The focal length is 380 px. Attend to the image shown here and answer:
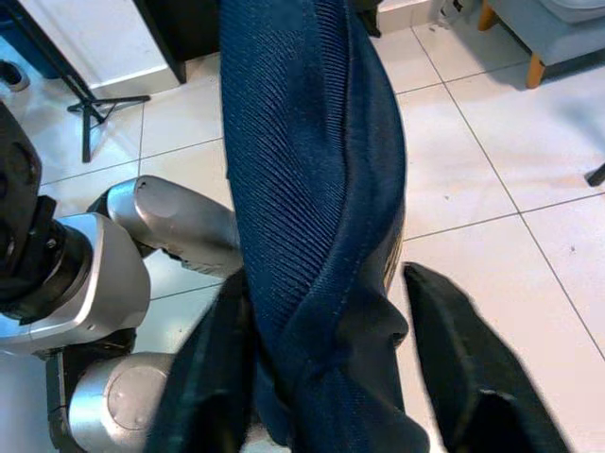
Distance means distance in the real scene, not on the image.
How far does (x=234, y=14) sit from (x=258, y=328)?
0.07m

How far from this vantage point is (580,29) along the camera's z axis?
0.89 m

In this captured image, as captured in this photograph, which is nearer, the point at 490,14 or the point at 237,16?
the point at 237,16

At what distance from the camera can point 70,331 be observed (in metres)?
0.27

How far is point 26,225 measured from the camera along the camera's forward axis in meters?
0.24

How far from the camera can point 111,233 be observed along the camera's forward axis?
30.9 cm

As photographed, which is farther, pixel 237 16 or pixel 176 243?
pixel 176 243

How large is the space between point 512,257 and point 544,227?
0.361 ft

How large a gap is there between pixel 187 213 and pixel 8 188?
20.8 cm

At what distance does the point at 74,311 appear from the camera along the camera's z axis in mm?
267

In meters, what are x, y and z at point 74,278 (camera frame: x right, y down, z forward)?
(-0.164, 0.043, 0.272)

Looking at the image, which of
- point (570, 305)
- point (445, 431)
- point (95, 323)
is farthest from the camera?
point (570, 305)

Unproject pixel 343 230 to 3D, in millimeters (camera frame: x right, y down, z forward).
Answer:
(8, 2, 79)

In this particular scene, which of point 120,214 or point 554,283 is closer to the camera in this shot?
point 120,214

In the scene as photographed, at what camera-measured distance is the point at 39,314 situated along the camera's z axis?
263 millimetres

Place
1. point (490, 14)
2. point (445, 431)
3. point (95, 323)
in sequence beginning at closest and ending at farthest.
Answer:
point (445, 431) → point (95, 323) → point (490, 14)

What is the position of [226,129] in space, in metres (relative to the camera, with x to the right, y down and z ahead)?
(-0.018, -0.022, 0.092)

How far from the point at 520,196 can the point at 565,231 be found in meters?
0.13

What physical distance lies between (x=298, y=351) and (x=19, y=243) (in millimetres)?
233

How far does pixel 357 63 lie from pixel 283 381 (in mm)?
81

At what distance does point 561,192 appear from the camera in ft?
3.06

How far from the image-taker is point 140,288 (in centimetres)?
32.8

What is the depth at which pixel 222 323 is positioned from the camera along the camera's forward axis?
0.259ft
